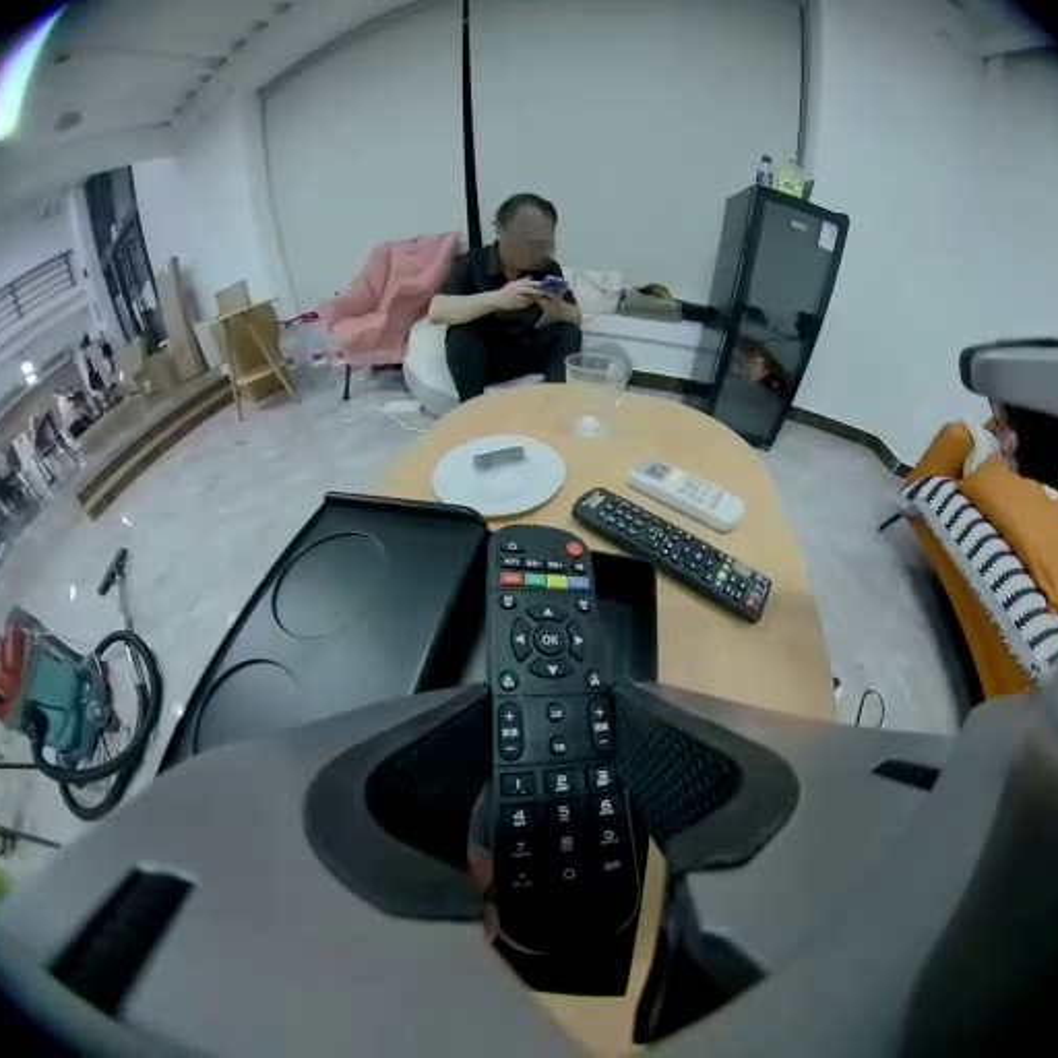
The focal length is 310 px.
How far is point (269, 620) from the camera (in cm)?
15.4
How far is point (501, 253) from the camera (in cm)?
87.4
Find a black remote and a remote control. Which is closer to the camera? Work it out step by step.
Black remote: at (643, 534), depth ≈ 27.5 cm
Remote control: at (552, 693), depth ≈ 9.5 cm
Comparison: 9.5 < 27.5
Closer: remote control
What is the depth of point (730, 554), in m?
0.286
